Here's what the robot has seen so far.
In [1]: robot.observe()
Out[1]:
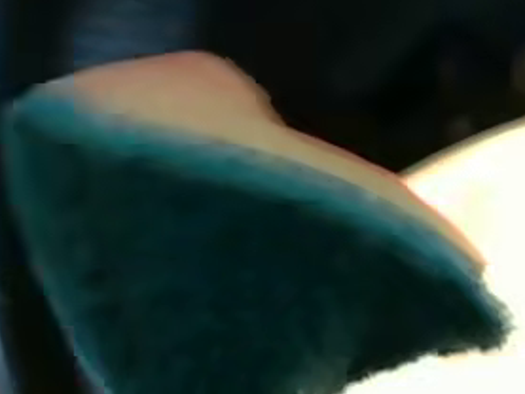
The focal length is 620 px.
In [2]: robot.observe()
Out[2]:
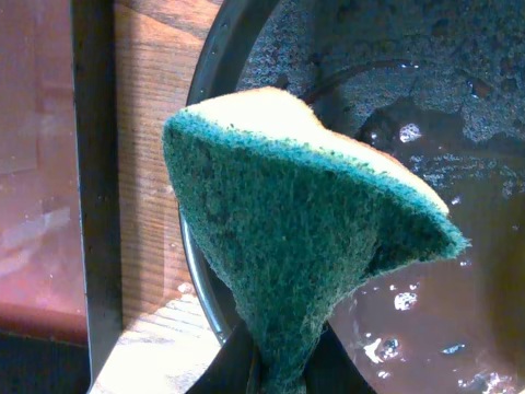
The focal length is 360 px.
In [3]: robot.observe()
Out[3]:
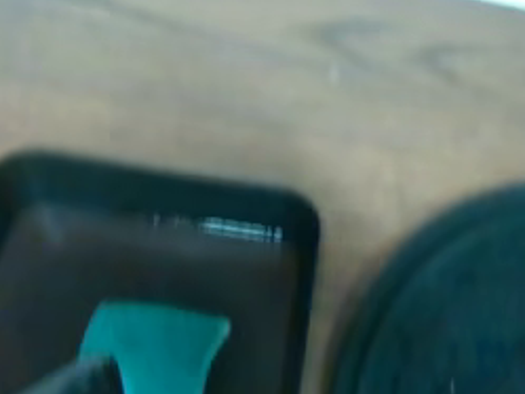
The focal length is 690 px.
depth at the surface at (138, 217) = 438 mm
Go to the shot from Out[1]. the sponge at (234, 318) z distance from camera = 68 mm
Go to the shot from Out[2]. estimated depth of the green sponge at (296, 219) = 66 mm
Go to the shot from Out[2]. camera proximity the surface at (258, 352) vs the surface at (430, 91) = The surface at (258, 352)
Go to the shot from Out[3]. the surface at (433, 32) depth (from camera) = 556 mm
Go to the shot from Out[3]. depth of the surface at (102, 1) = 554 mm
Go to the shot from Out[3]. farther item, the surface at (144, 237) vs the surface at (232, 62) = The surface at (232, 62)
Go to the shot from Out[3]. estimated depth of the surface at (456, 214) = 444 mm
